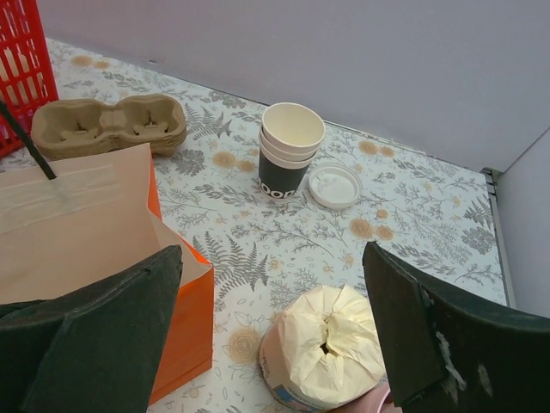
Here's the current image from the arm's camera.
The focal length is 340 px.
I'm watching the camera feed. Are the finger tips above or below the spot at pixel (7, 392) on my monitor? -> Above
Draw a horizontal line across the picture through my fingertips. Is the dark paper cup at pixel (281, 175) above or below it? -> Above
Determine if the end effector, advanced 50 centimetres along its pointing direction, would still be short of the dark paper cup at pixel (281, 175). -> No
